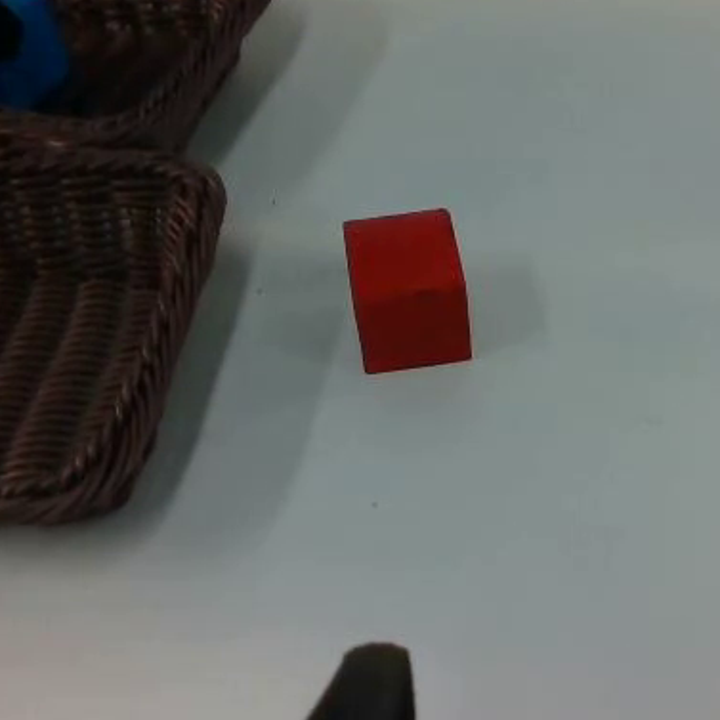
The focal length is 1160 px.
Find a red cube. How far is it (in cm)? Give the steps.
Pixel: (405, 289)
Opposite edges: (397, 215), (419, 366)
Apparent size = sqrt((419 - 397)^2 + (366 - 215)^2) = 153 px
Actual size: about 6.6 cm
Depth = focal length * actual size / apparent size = 1160 * 6.6 / 153 = 50.0 cm
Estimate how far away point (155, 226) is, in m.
0.53
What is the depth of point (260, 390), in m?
0.52
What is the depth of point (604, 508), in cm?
46.3
